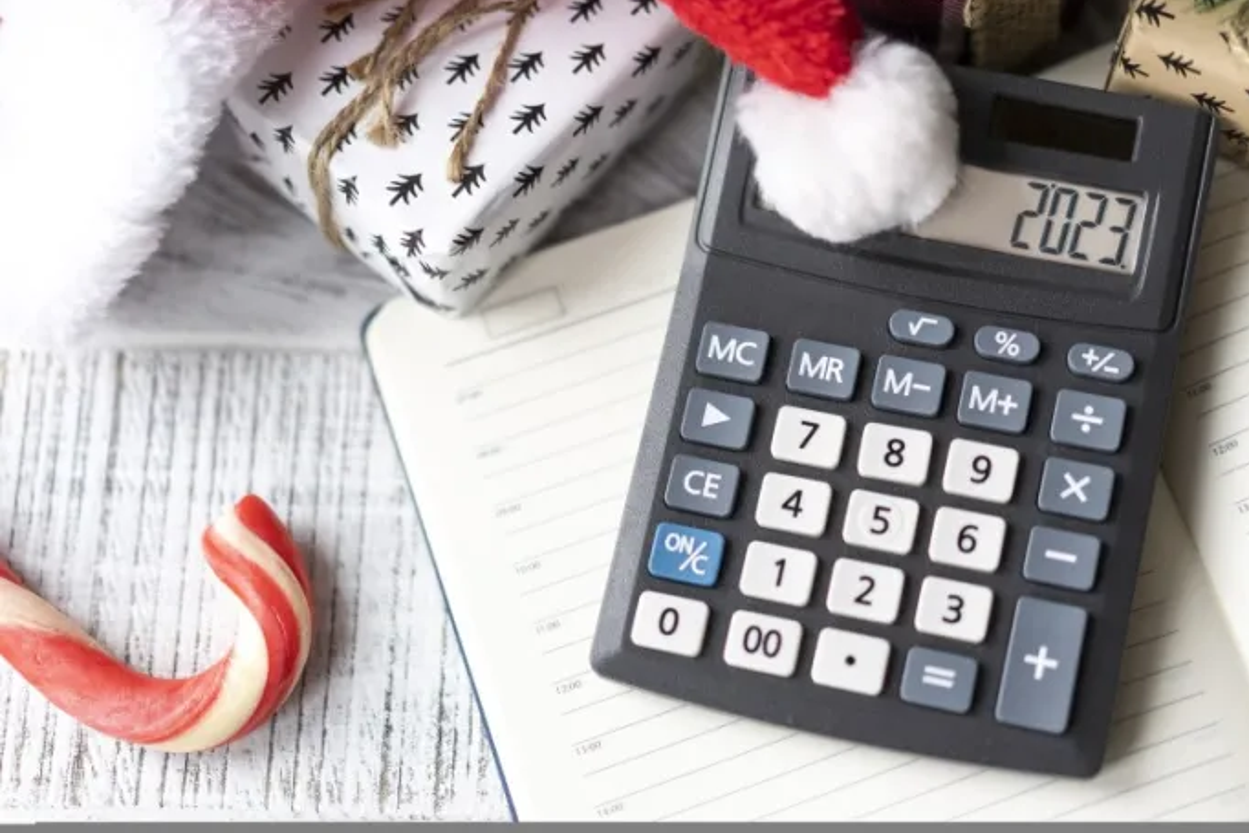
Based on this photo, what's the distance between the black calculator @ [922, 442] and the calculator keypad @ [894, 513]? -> Roughly 15 mm.
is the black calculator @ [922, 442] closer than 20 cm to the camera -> no
